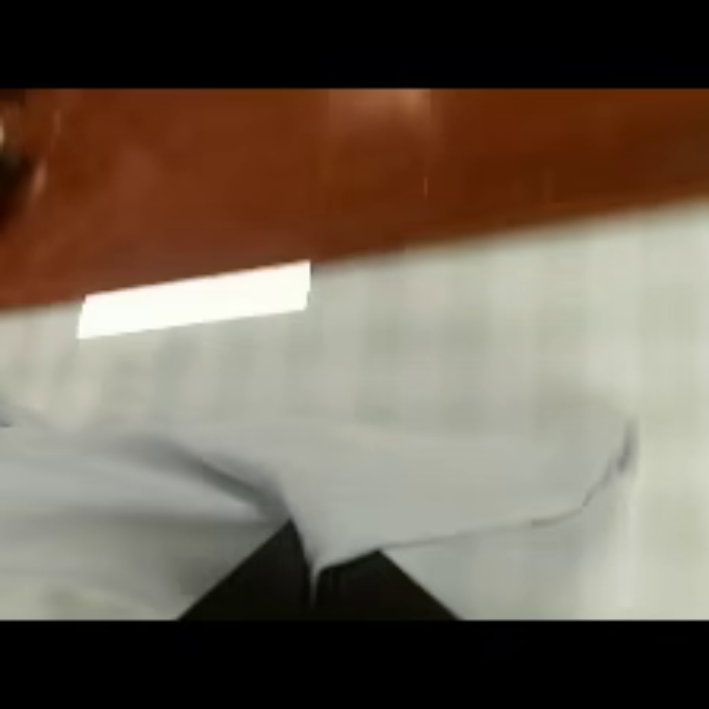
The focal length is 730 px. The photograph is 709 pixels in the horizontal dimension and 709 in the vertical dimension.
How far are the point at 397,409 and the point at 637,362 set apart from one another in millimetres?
196

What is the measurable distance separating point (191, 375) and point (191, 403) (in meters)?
0.033

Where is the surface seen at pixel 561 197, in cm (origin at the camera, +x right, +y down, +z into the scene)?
(22.5, -17.4, 64.4)

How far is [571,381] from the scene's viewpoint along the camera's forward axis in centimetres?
57.8

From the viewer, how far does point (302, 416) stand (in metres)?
0.673

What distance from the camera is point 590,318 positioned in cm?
58.5

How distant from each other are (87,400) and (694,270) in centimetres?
59.9

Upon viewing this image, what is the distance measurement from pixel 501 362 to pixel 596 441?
10.1cm

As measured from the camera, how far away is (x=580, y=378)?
1.891ft

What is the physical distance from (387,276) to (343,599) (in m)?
0.557

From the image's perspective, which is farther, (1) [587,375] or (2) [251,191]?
(2) [251,191]

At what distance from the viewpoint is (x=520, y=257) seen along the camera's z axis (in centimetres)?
63.2

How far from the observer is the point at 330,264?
72.5 cm

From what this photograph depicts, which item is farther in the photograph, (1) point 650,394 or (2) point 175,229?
(2) point 175,229

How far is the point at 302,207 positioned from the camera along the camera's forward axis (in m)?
0.770

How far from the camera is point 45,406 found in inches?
32.32

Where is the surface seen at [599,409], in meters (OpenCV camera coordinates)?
(0.226, 0.012, 0.562)

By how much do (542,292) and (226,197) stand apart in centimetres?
38.9

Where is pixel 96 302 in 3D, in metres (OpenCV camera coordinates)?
(-0.249, -0.108, 0.854)

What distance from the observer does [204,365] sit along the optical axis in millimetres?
746
